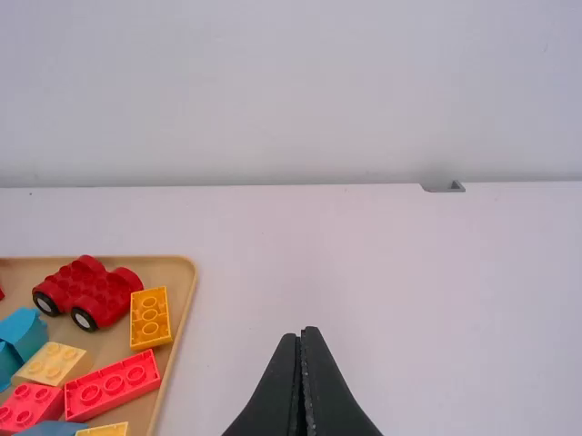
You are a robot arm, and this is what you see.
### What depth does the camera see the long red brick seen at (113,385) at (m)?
0.267 meters.

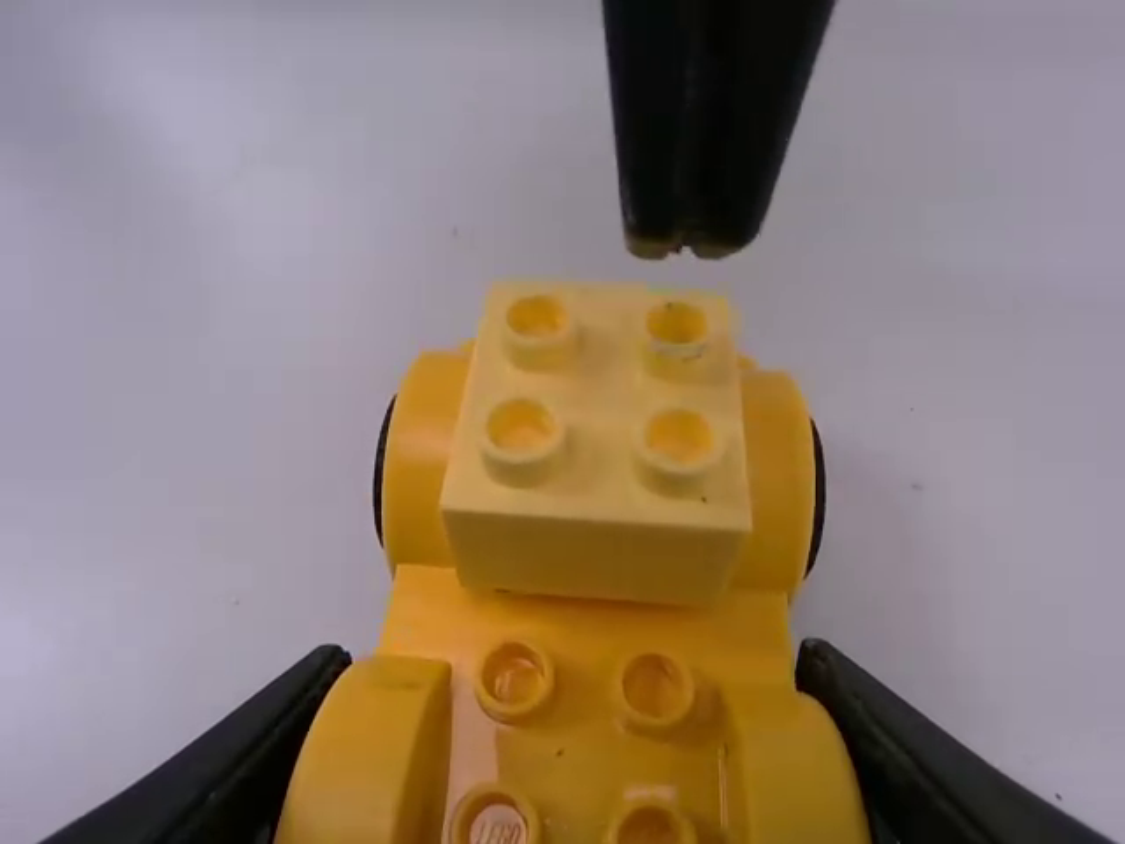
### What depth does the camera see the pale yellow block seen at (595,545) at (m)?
0.077 meters.

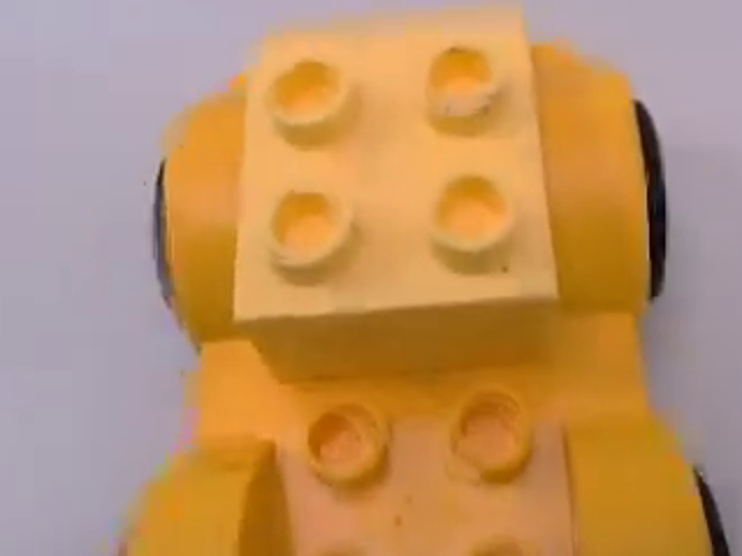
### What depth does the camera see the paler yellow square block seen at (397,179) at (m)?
0.094 meters.

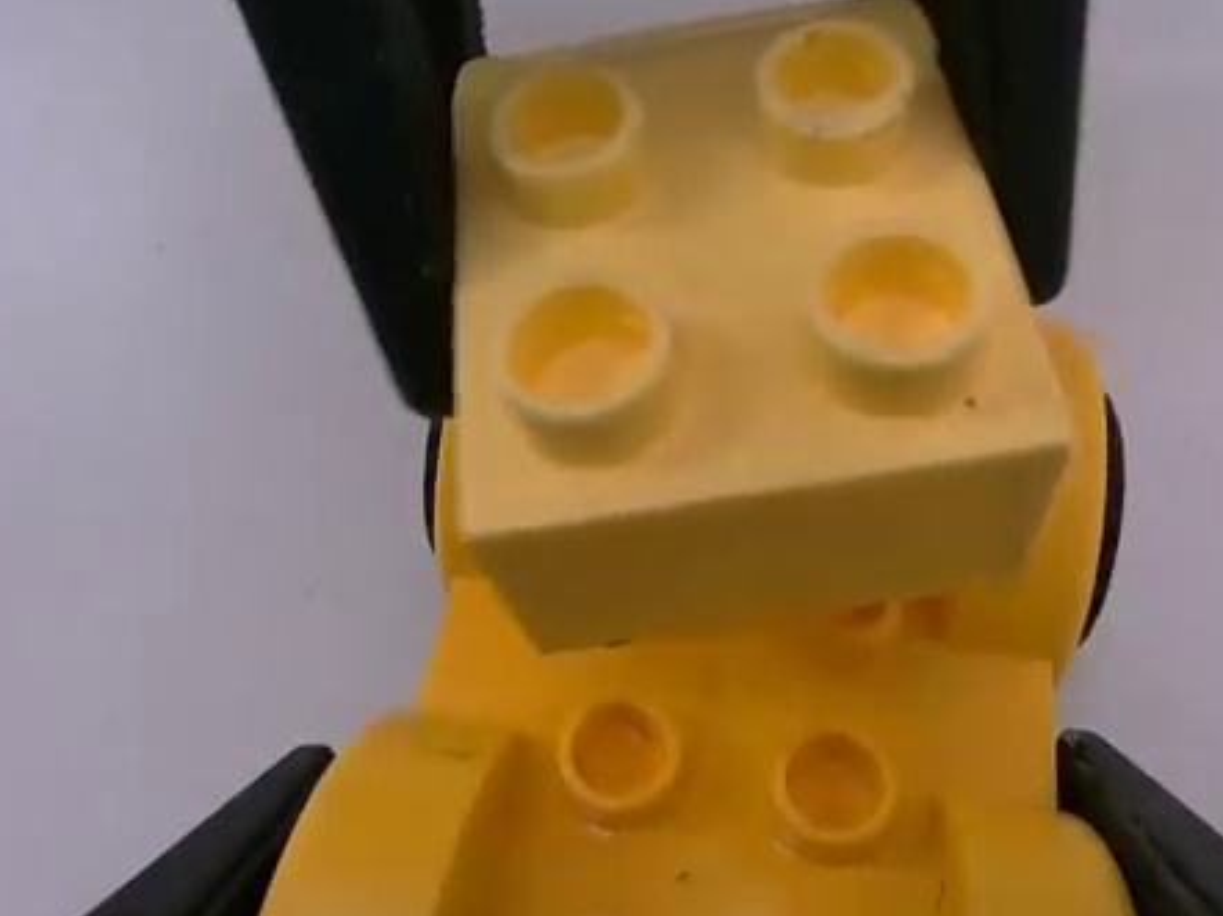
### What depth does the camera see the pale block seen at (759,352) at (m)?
0.059 meters.

